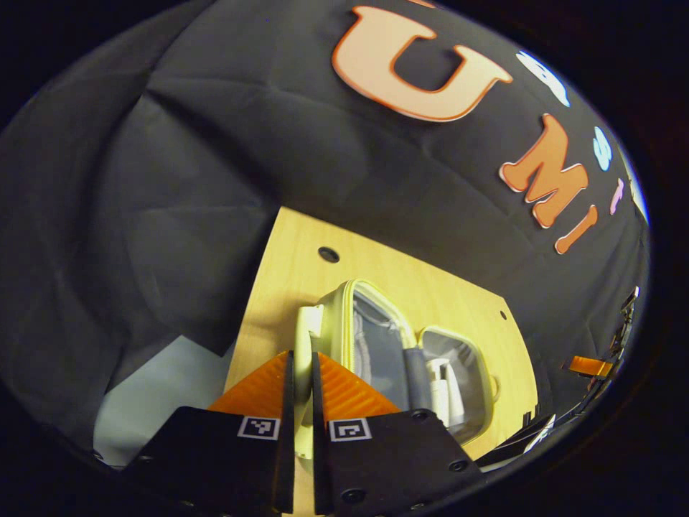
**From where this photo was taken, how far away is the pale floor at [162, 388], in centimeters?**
58.5 centimetres

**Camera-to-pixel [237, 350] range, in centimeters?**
28.3 centimetres

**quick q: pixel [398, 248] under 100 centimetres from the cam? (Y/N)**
Y

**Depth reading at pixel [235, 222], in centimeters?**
56.8 centimetres

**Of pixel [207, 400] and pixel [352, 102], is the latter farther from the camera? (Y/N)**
N

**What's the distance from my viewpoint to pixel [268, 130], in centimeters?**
39.5 centimetres

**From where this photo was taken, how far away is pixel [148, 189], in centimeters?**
36.5 centimetres

